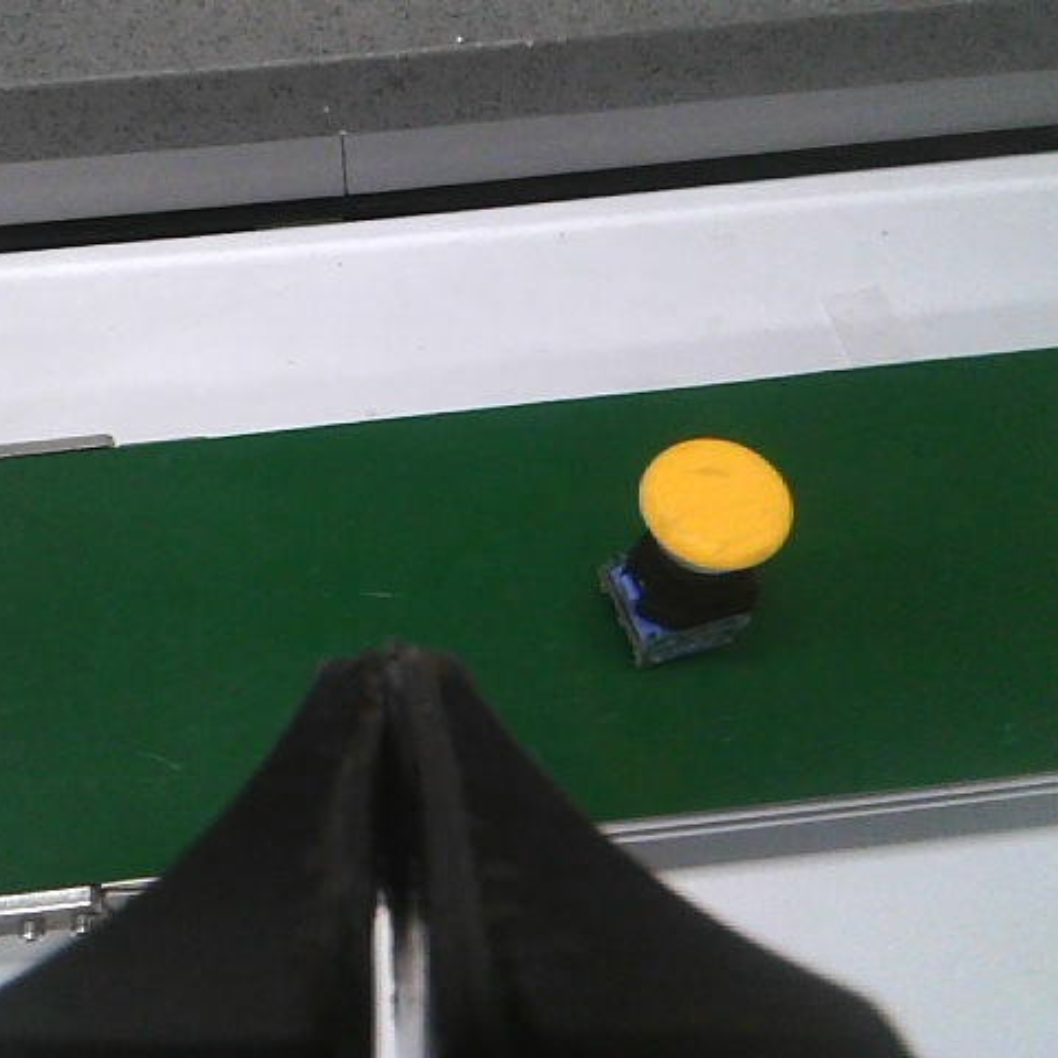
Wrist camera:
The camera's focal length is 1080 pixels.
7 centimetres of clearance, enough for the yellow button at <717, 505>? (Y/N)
Y.
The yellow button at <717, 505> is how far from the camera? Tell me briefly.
I'd say 28.9 centimetres.
